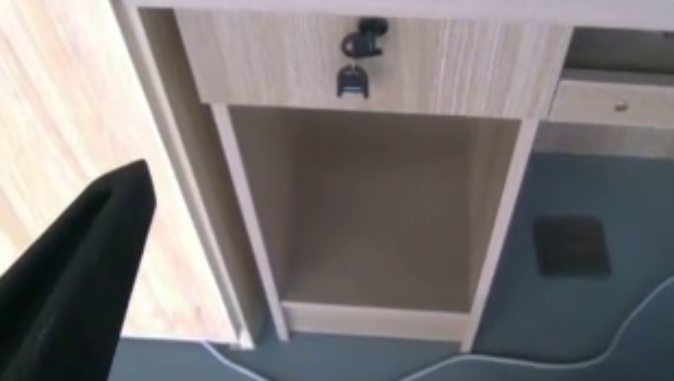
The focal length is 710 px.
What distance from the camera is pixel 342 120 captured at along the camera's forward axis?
3.693 feet

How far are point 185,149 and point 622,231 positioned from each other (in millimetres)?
800

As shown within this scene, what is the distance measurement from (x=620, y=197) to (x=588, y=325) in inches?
10.02

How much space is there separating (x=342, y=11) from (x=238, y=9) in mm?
79

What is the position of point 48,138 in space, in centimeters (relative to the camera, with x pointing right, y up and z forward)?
(-25.5, 4.5, 64.2)

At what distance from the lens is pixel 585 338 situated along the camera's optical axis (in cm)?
106.6

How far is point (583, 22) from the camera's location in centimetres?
48.3

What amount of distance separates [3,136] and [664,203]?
102.0 cm

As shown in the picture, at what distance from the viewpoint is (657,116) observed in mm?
579

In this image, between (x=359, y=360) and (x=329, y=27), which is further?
(x=359, y=360)

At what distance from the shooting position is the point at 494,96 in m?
0.57

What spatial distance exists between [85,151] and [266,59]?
0.680ft

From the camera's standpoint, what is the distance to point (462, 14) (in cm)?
48.6

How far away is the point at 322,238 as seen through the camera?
1.03m

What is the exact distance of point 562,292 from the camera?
43.79 inches

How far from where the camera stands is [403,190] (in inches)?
42.43

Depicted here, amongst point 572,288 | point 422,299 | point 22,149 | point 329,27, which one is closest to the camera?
point 329,27

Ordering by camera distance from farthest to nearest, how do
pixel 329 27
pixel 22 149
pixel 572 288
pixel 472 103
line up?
pixel 572 288 > pixel 22 149 > pixel 472 103 > pixel 329 27

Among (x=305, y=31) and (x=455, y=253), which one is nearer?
(x=305, y=31)

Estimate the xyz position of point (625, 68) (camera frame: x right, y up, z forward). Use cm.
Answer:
(22.8, 9.6, 56.4)

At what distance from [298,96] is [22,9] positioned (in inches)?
8.35

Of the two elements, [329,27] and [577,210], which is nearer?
[329,27]

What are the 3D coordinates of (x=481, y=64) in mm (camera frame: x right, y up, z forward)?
(110, 95, 547)
